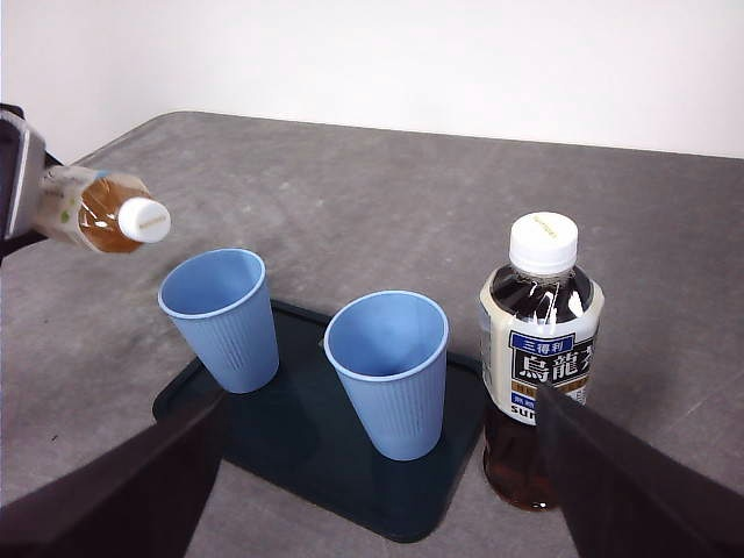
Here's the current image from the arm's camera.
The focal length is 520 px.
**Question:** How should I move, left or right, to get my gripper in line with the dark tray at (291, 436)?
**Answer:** Left

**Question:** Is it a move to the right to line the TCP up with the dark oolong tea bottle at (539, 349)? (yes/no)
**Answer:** Yes

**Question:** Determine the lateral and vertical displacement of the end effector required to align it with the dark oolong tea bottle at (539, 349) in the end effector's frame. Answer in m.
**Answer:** 0.077 m to the right, 0.053 m down

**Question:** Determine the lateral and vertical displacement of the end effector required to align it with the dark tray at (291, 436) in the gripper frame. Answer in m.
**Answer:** 0.072 m to the left, 0.196 m down

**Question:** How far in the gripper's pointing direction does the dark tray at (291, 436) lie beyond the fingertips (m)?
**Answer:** About 0.238 m

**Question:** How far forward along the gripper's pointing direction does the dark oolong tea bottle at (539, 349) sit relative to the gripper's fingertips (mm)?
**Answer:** About 122 mm

